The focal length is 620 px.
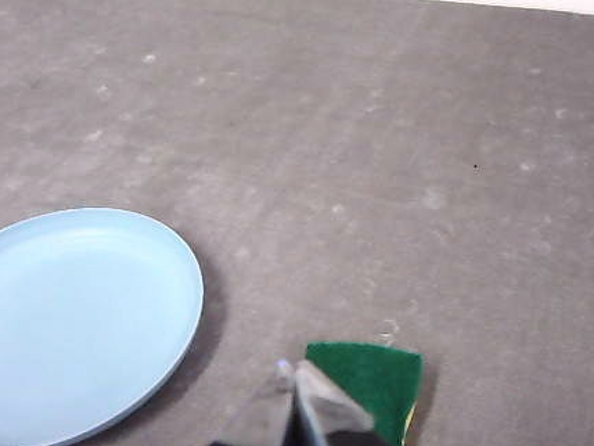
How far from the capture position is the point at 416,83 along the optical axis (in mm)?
620

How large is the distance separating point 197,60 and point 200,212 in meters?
0.248

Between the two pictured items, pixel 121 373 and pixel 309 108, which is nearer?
pixel 121 373

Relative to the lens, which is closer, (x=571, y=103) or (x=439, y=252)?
(x=439, y=252)

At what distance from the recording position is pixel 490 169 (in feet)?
1.695

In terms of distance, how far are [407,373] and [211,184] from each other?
10.12 inches

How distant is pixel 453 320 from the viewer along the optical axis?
0.409m

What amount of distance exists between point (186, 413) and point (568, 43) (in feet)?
1.752

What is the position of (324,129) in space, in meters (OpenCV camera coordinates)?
(0.025, -0.085, 0.577)

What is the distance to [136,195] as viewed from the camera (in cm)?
52.9

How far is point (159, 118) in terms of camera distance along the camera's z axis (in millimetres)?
612

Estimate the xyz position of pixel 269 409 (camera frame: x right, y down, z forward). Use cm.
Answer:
(-0.5, 3.2, 10.6)

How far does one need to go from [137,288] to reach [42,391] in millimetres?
94

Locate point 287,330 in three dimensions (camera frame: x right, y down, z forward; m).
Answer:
(-0.007, 0.072, 0.415)

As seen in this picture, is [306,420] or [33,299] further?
[33,299]

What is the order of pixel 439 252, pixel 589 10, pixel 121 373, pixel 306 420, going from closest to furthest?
1. pixel 306 420
2. pixel 121 373
3. pixel 439 252
4. pixel 589 10

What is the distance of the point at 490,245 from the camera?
0.455 m

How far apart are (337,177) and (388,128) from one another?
0.269 feet

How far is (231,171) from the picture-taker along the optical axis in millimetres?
543

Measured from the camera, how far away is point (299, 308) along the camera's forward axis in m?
0.427

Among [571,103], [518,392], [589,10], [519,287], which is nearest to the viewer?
[518,392]

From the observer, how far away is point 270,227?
0.488 m

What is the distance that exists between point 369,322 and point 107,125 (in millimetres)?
342
